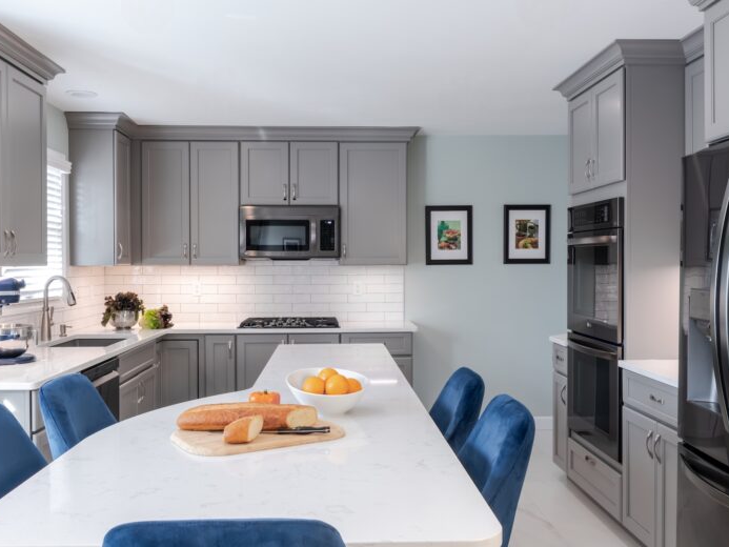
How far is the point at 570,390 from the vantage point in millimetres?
3446

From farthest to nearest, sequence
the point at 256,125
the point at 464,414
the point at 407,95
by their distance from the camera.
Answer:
1. the point at 256,125
2. the point at 407,95
3. the point at 464,414

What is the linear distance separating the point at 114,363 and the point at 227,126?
85.0 inches

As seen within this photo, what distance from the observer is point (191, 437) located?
4.97ft

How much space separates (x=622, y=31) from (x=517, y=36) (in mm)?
497

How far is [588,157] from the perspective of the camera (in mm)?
3265

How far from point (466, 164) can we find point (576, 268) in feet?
6.21

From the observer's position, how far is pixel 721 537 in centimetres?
190

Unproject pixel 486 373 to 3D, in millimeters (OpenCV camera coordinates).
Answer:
(1069, 883, 4953)

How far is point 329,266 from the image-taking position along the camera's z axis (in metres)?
4.92

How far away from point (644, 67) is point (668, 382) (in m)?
1.60

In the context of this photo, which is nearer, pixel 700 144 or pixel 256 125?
pixel 700 144

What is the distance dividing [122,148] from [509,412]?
3888mm

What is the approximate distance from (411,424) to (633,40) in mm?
2322

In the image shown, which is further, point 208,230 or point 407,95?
point 208,230

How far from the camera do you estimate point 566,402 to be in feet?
11.6

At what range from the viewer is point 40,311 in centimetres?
368

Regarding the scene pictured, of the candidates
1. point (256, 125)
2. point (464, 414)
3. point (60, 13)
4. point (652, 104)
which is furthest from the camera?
point (256, 125)

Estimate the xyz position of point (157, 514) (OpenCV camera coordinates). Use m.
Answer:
(-0.40, 0.47, 1.07)

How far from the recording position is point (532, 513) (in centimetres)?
322

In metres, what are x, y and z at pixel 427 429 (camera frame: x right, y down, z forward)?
(0.19, 0.46, 1.67)

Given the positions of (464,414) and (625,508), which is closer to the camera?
(464,414)

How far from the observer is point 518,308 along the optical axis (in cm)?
498
